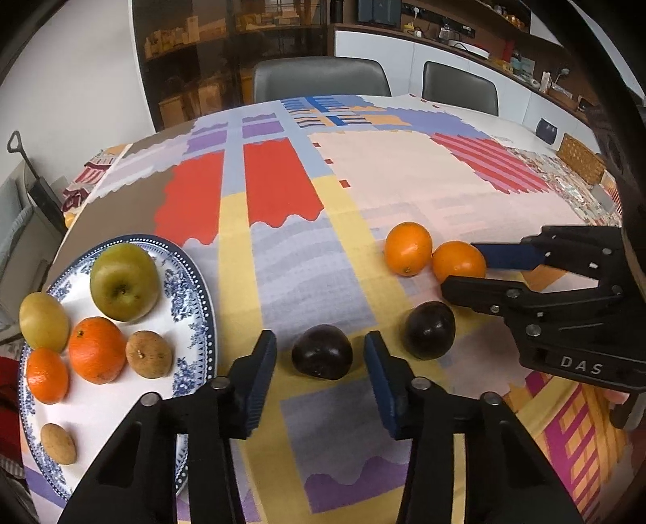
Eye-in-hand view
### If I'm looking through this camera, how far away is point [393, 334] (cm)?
13.0 centimeters

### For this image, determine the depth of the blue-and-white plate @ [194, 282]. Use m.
0.135 meters

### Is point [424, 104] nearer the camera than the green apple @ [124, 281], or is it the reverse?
The green apple @ [124, 281]

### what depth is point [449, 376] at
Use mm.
113 millimeters

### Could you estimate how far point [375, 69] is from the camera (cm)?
49.0 centimeters

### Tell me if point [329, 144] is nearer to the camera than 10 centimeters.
No

